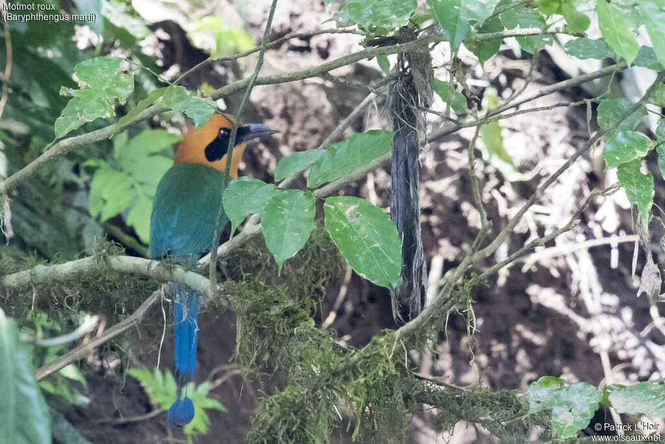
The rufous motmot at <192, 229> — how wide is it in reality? Around 10.1 centimeters across.
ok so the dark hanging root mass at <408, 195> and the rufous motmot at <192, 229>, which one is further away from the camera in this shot The rufous motmot is more distant.
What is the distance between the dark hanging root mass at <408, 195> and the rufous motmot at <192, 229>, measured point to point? About 35.3 centimeters.
